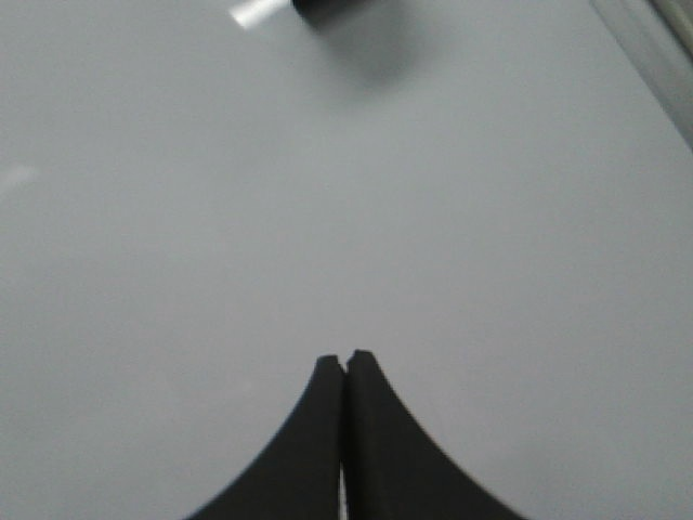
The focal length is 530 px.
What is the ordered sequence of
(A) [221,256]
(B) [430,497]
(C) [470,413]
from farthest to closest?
1. (A) [221,256]
2. (C) [470,413]
3. (B) [430,497]

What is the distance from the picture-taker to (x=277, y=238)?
277 mm

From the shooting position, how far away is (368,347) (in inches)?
10.42

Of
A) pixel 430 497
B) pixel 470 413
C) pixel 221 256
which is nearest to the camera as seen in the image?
pixel 430 497

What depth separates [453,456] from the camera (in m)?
0.260

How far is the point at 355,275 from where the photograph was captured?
0.268m

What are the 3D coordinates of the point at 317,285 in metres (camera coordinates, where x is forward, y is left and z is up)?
(0.270, 0.017, -0.019)

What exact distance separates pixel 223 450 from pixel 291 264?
103 mm

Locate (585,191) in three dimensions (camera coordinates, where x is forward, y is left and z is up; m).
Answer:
(0.266, -0.117, 0.029)

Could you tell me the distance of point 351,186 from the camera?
0.276 m

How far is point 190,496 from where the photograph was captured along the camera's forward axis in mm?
284

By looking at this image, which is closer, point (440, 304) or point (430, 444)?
point (430, 444)

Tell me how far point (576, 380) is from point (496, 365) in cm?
3.8

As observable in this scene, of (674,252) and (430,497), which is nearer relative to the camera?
(430,497)

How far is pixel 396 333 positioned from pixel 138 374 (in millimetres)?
142

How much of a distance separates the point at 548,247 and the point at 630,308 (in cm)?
4.7

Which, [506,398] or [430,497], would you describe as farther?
[506,398]

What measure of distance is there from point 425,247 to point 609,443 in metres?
0.124

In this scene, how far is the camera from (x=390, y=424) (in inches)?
3.33

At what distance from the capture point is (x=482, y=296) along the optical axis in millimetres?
263

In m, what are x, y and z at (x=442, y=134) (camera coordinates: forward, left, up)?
(0.277, -0.048, 0.059)

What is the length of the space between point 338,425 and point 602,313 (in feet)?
0.696

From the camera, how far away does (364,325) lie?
10.45 inches
